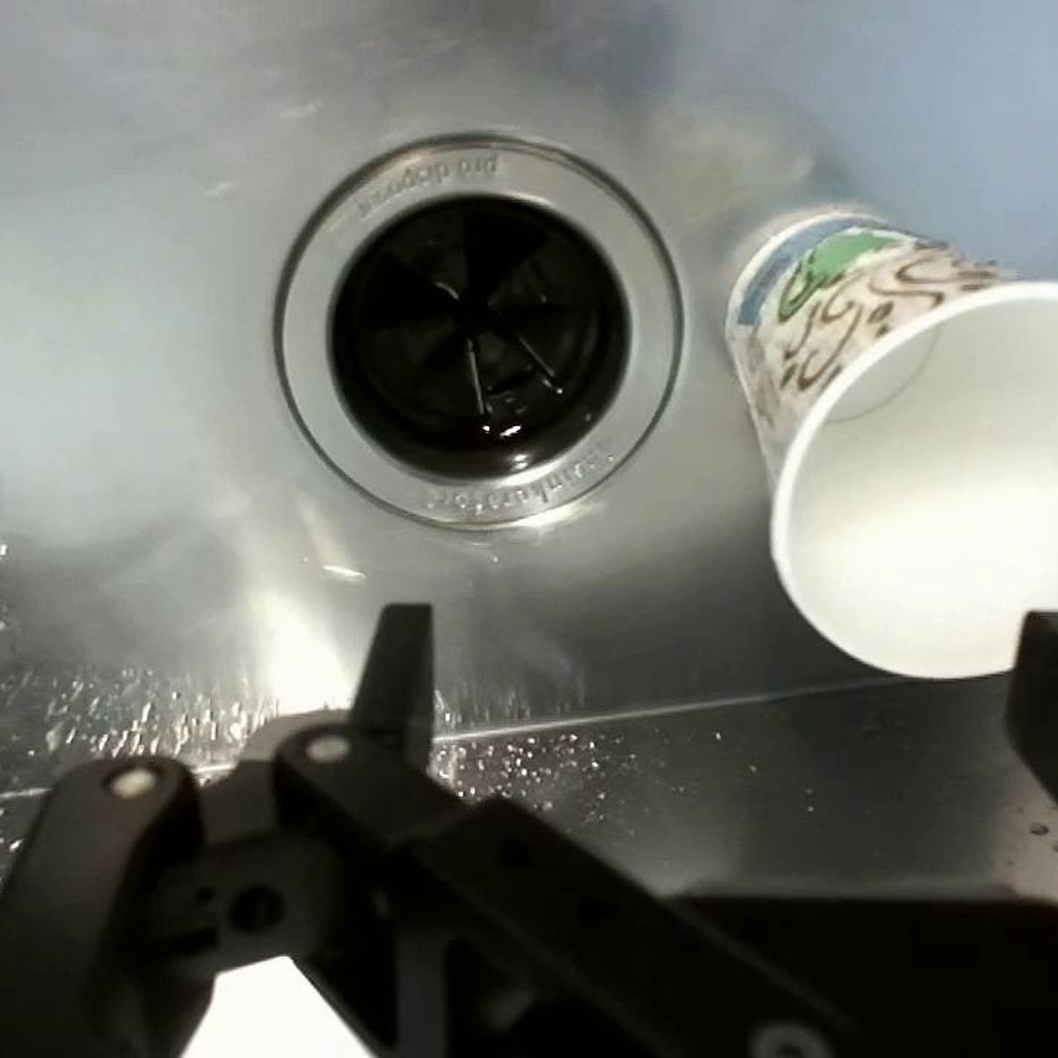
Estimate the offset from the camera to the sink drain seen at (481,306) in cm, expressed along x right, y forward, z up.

(-1.1, 33.9, 7.2)

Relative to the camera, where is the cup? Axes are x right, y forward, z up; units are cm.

(12.2, 28.0, 3.3)

